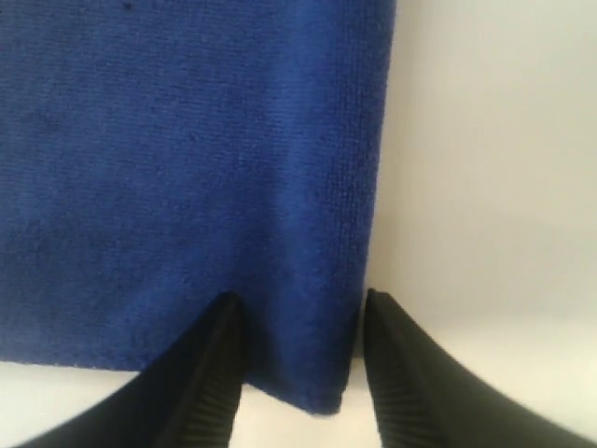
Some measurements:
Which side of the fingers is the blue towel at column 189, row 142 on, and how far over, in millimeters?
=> left 29
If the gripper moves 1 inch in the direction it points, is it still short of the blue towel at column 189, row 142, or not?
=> no
